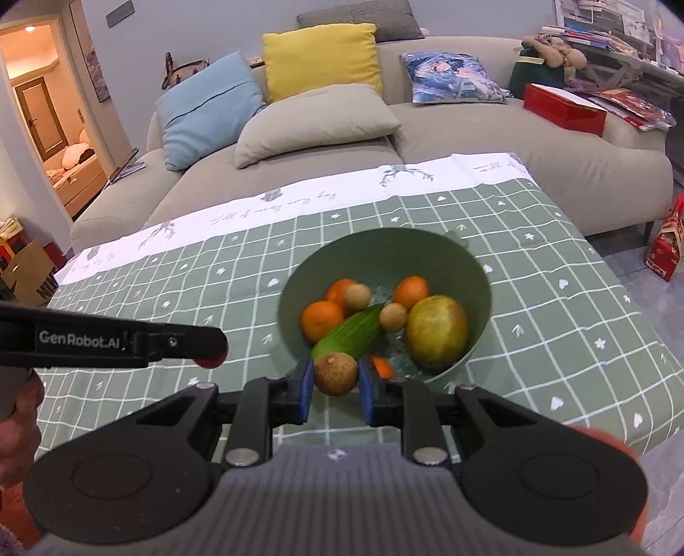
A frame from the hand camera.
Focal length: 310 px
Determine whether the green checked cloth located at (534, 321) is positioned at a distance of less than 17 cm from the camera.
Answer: No
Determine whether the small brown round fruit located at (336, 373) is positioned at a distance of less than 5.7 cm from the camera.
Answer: No
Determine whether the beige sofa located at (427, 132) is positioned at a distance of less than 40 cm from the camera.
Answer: No
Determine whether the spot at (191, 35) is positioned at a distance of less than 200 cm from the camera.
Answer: Yes
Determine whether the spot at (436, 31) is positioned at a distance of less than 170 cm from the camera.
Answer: Yes
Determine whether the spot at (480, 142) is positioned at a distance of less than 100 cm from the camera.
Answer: Yes
